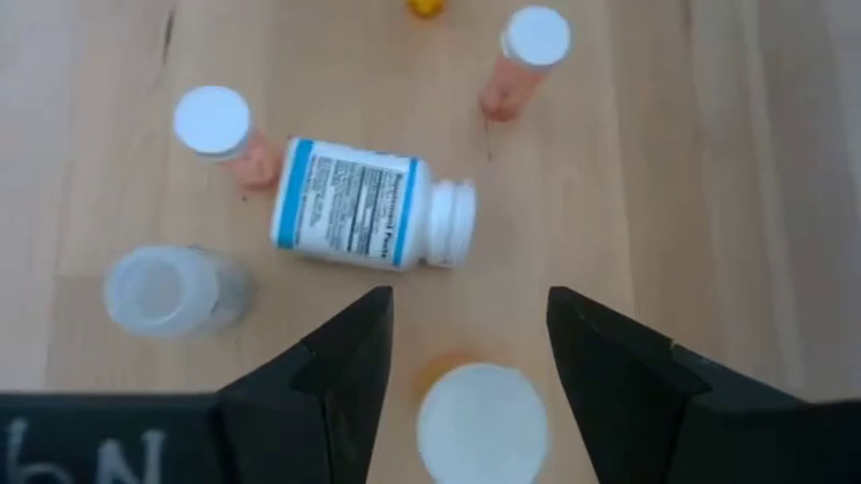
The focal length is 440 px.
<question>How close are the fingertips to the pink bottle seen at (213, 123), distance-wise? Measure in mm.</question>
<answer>approximately 117 millimeters</answer>
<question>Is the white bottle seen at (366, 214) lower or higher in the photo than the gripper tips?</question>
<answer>higher</answer>
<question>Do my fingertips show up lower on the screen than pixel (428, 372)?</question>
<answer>no</answer>
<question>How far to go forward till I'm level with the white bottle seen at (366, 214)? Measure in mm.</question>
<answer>approximately 77 millimeters</answer>
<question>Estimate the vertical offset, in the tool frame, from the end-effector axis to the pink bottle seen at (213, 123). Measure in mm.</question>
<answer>41 millimeters up</answer>
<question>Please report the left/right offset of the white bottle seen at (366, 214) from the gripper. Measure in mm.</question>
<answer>36 millimeters left</answer>
